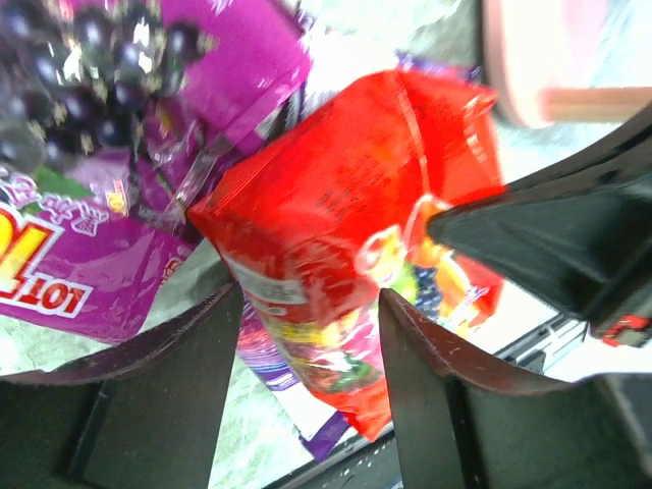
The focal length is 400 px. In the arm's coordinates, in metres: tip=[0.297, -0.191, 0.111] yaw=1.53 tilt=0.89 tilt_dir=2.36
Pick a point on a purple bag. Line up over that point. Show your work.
Purple bag: pixel (93, 234)
Where the gripper would land: (304, 292)
Error right in the image ≈ -0.061 m
Error up in the image ≈ 0.023 m
Image right, in the arm's axes = (cos(yaw), sin(yaw)) = (cos(1.53), sin(1.53)) = (0.041, 0.999)
Image up, in the arm's axes = (-sin(yaw), cos(yaw)) = (-0.999, 0.041)
Move = error right · image right + error up · image up = -0.061 · (0.041, 0.999) + 0.023 · (-0.999, 0.041) = (-0.025, -0.060) m
Goal = tip + move = (0.297, -0.191) + (-0.025, -0.060) = (0.272, -0.251) m
Length of the move = √((-0.025)² + (-0.060)²) = 0.065 m
Lined up to begin with (within 0.02 m)? 0.065 ≥ 0.02, so no
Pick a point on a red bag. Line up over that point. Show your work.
Red bag: pixel (336, 204)
Where the gripper would land: (304, 292)
Error right in the image ≈ 0.012 m
Error up in the image ≈ 0.033 m
Image right, in the arm's axes = (cos(yaw), sin(yaw)) = (cos(1.53), sin(1.53)) = (0.041, 0.999)
Image up, in the arm's axes = (-sin(yaw), cos(yaw)) = (-0.999, 0.041)
Move = error right · image right + error up · image up = 0.012 · (0.041, 0.999) + 0.033 · (-0.999, 0.041) = (-0.032, 0.013) m
Goal = tip + move = (0.297, -0.191) + (-0.032, 0.013) = (0.265, -0.178) m
Length of the move = √((-0.032)² + 0.013²) = 0.035 m
Lined up to begin with (within 0.02 m)? 0.035 ≥ 0.02, so no
